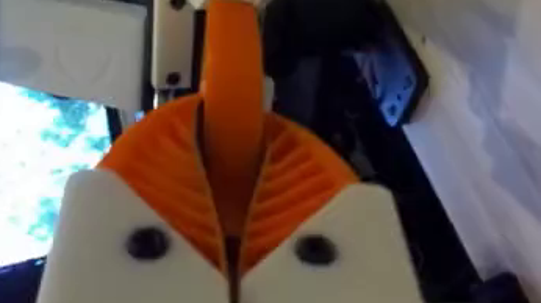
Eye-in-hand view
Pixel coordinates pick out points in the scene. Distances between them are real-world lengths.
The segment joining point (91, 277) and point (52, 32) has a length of 8.2 in.
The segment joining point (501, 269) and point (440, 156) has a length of 3.2 in.
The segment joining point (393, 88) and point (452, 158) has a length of 2.6 in.
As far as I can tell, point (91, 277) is 4.8 in from the camera.
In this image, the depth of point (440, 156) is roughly 16.5 in.
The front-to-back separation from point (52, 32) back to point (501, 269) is 3.7 in.
